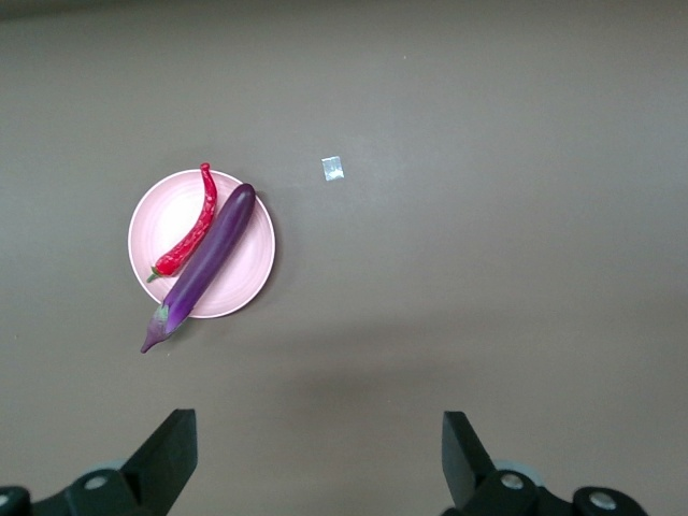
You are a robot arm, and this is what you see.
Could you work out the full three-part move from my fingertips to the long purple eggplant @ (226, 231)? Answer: left: 14 centimeters, up: 7 centimeters and forward: 37 centimeters
